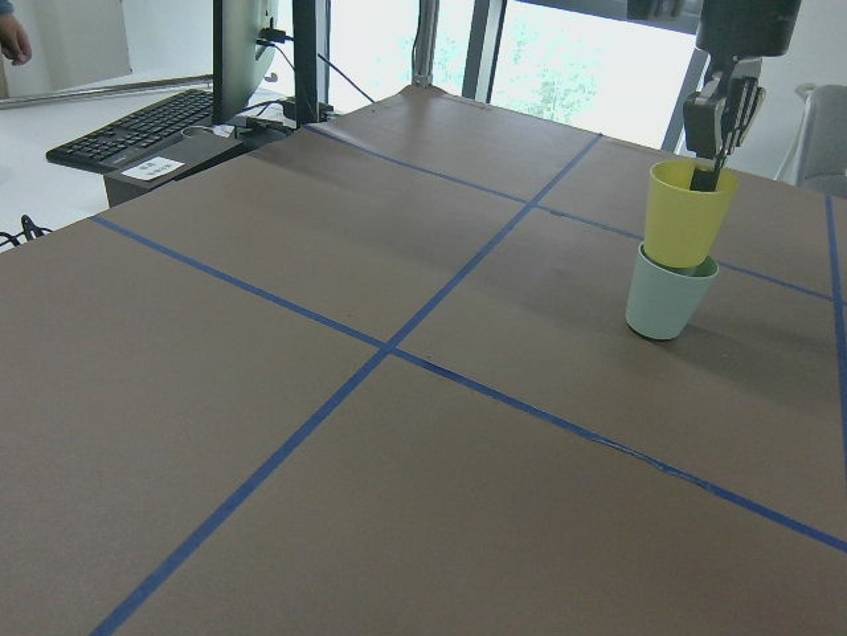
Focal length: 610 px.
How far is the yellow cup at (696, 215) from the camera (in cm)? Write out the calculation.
Actual size ~ 6.6 cm
Opposite edges: (648, 210), (724, 218)
Size in the image = sqrt((724 - 648)**2 + (218 - 210)**2) = 76 px
Depth = focal length * actual size / size in the image = 610 * 6.6 / 76 = 53.0 cm
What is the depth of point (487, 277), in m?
0.693
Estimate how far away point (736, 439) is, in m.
0.525
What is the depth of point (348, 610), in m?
0.366
